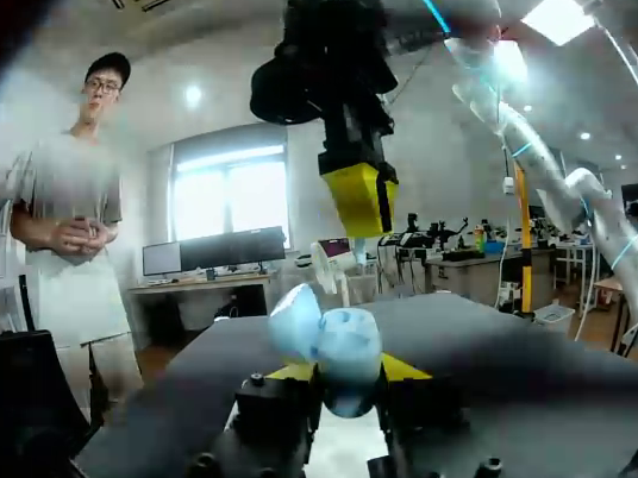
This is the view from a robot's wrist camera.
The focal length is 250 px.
> Guess how far the surface at x=307, y=137 is from the lens. I need it in metres.
2.88 m
> Camera distance of the surface at x=212, y=258, in metres?
2.41 m
> Could you tell me how far apart the surface at x=289, y=159 and the surface at x=169, y=408 really are, in metres?
2.89 m
